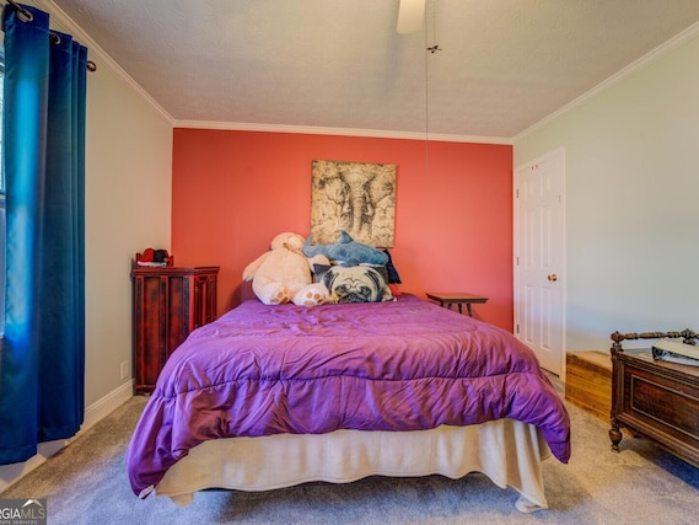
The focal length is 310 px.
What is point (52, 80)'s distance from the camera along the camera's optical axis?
1.70 m

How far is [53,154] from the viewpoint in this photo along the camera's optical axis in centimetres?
168

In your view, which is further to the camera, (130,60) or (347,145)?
(347,145)

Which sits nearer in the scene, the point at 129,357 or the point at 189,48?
the point at 189,48

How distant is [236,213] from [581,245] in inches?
127

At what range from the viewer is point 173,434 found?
3.67ft

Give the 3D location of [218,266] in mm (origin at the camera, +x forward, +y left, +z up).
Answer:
(3197, 1337, -36)

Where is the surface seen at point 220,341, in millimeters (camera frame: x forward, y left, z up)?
(1321, 542, -332)

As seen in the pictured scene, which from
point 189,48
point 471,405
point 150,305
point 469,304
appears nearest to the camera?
point 471,405

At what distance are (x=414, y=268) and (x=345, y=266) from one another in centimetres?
98

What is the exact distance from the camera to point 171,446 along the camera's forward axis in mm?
1124

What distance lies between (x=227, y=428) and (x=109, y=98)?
2.41 meters

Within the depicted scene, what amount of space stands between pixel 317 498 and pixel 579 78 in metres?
3.21

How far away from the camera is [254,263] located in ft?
9.49

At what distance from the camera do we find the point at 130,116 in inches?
97.3

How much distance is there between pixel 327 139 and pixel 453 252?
1.84m

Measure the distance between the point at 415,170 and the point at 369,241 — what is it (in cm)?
95

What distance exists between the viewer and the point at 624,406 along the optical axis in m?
1.66

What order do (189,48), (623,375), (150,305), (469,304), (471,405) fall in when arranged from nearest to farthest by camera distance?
(471,405) < (623,375) < (189,48) < (150,305) < (469,304)

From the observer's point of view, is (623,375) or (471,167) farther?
(471,167)

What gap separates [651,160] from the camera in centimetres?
197

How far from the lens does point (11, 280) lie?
1.46 metres

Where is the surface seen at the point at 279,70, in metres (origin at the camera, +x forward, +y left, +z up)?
(2.24, 0.50, 1.39)
